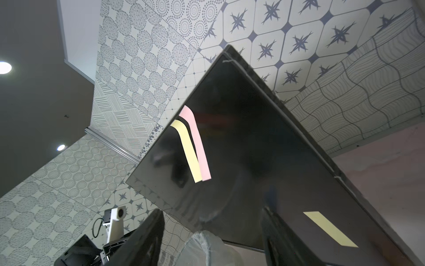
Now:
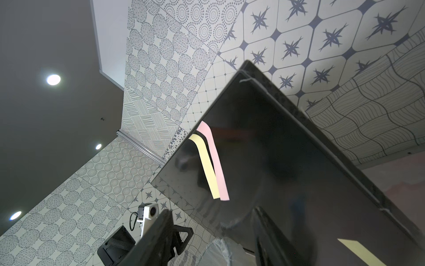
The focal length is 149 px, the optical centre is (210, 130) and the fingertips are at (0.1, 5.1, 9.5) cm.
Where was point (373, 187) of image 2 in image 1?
[330, 160]
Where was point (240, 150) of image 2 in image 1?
[222, 138]
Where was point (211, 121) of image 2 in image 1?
[194, 106]
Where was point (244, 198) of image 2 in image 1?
[223, 191]
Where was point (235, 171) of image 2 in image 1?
[216, 160]
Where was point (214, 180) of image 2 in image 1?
[196, 164]
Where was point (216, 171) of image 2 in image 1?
[198, 155]
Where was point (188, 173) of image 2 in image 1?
[162, 170]
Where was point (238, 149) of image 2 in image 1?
[219, 137]
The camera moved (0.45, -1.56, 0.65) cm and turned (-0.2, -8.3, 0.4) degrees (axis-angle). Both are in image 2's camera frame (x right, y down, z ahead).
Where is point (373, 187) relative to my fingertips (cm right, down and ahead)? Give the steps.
Same point in image 1: (330, 160)
Lens distortion: small
With the camera's turn undone = (330, 160) rotated by (0.2, 8.3, -0.4) degrees = (371, 163)
Parallax in y = 163 − 187 = -24 px
Pixels from centre = 163 − 130 = 33 px
Depth = (focal length × move down − pixels from centre × move ahead) / parallax = (149 × (-1.56) − 33 × 0.65) / (-24) = (-232.44 − 21.45) / (-24) = -253.89 / (-24) = 10.6 cm
Right of the camera ≈ 11.6 cm
Down from the camera ≈ 3.8 cm
Offset = (right, down, depth) − fingertips = (11.6, 3.8, 10.6) − (0.1, 5.1, 9.5) = (11.5, -1.3, 1.1) cm
Between the fingers? no
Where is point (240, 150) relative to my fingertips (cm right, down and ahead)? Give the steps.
Same point in image 1: (222, 138)
Lens distortion: small, but non-square pixels can throw off triangulation
Depth by eye ≈ 14.8 cm
Right of the camera = (x − centre x) × depth / focal length = (240 − 210) × 14.8 / 149 = 3.0 cm
Down from the camera = (y − centre y) × depth / focal length = (150 − 130) × 14.8 / 149 = 2.0 cm
Offset = (right, down, depth) − fingertips = (3.0, 2.0, 14.8) − (0.1, 5.1, 9.5) = (2.9, -3.1, 5.3) cm
Between the fingers? no
